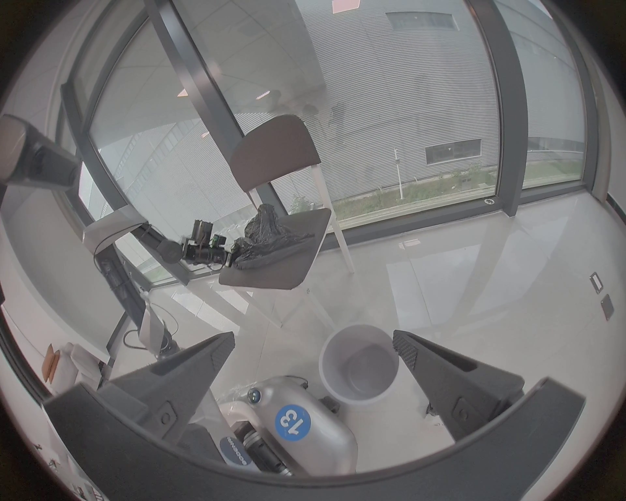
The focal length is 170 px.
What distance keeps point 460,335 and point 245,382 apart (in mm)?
939

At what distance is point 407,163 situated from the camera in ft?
2.449

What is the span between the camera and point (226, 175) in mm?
874

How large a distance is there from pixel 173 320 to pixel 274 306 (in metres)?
1.179

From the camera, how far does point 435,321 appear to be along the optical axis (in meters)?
0.539

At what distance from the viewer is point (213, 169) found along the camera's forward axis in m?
0.858

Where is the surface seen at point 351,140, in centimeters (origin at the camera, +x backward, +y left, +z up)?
(-72.8, -19.1, 55.0)

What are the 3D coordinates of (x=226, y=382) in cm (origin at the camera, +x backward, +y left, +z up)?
(-67.4, 44.1, -66.6)

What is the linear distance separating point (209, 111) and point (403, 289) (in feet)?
3.896

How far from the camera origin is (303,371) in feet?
2.010

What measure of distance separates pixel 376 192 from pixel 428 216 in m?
0.342

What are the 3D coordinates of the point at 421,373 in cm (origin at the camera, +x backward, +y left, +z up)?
(-6.1, -5.2, -5.8)

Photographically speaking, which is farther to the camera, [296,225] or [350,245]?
[350,245]

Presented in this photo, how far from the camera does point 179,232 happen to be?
124.7cm

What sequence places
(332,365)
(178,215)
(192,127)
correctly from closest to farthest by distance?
(332,365)
(192,127)
(178,215)

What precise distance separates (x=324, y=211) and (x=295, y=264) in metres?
0.255

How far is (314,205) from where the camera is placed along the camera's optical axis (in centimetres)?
99.9

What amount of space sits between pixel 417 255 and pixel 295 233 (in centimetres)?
67.4

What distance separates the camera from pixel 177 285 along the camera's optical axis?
1.723 m

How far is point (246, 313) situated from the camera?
3.229ft

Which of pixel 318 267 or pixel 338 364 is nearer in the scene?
pixel 338 364

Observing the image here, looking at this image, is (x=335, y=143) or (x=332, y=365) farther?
(x=335, y=143)

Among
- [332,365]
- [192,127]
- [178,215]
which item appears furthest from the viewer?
[178,215]
